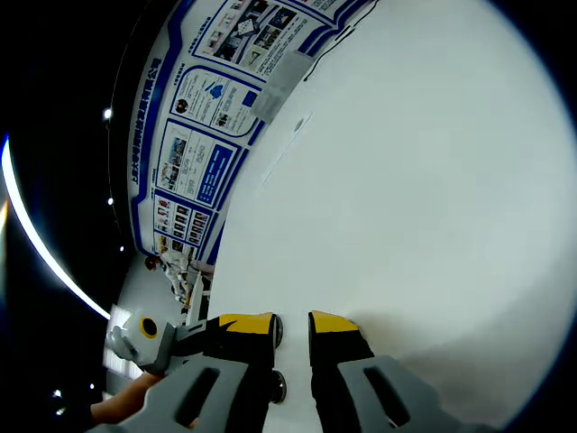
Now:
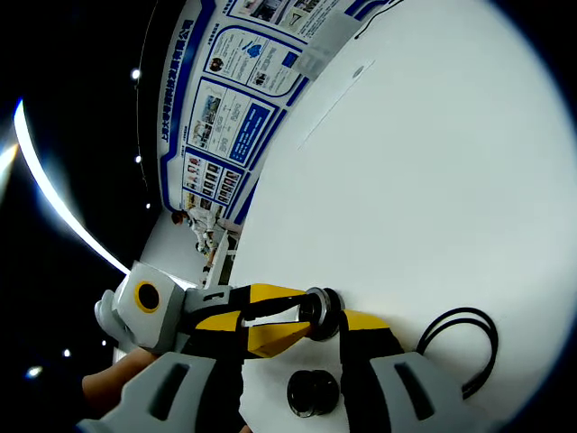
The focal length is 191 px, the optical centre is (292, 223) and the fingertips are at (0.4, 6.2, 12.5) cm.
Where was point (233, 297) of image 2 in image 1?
[207, 325]
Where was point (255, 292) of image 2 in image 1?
[221, 320]
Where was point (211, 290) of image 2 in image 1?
[193, 324]
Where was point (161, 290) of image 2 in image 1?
[158, 322]
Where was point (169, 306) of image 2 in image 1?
[165, 333]
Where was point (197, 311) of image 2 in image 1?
[185, 340]
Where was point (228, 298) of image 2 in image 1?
[205, 327]
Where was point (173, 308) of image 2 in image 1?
[168, 335]
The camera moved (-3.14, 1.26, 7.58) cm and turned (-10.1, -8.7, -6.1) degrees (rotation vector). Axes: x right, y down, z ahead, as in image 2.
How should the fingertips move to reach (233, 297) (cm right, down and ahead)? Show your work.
Match in image 1: (207, 325)
Lens distortion: too large to triangulate
Depth by eye ~ 15.6 cm
Right of the camera ~ -5.2 cm
Down from the camera ~ 6.6 cm
Offset = (right, down, depth) - fingertips = (-5.2, 6.6, 15.6) - (0.4, 6.2, 12.5) = (-5.6, 0.4, 3.1) cm
Would closing now pinch that exact spot? no
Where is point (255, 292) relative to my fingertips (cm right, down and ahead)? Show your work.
Match in image 1: (221, 320)
Lens distortion: too large to triangulate
Depth by eye ~ 15.1 cm
Right of the camera ~ -3.1 cm
Down from the camera ~ 5.8 cm
Offset = (right, down, depth) - fingertips = (-3.1, 5.8, 15.1) - (0.4, 6.2, 12.5) = (-3.5, -0.4, 2.6) cm
Would closing now pinch that exact spot? no
